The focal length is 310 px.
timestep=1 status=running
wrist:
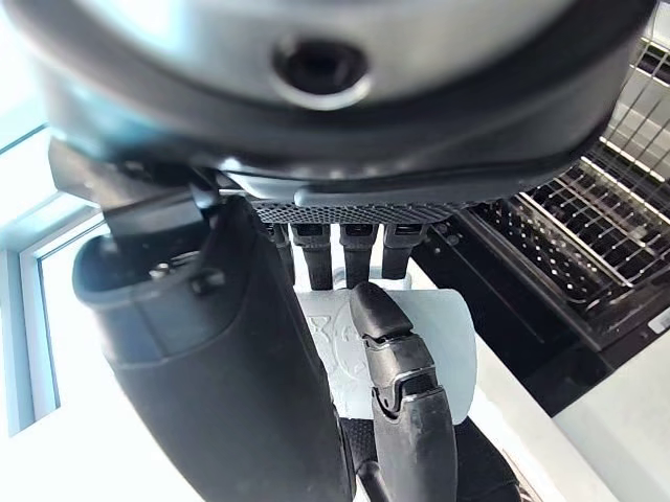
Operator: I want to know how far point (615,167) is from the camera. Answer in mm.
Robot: 461
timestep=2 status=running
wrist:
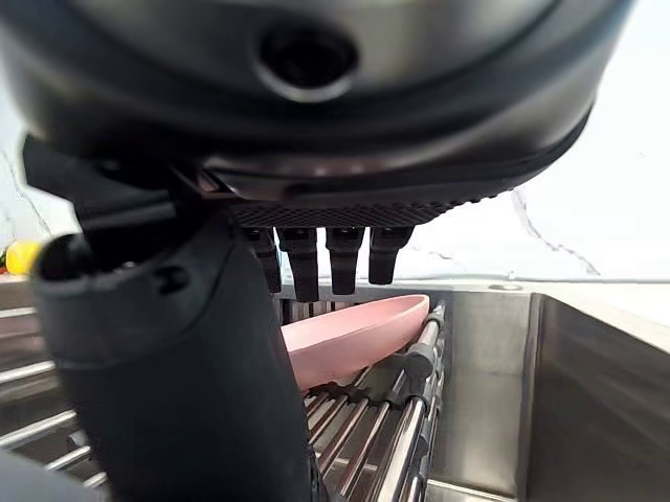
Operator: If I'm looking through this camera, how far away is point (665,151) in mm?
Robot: 361
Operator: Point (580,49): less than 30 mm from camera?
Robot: no
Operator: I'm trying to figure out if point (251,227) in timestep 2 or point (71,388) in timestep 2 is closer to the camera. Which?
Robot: point (71,388) in timestep 2
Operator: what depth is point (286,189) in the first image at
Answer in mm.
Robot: 60
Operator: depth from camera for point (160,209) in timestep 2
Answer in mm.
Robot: 54
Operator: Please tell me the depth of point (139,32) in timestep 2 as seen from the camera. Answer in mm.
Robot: 39
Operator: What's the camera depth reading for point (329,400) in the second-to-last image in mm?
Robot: 87
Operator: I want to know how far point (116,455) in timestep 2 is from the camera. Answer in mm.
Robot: 53
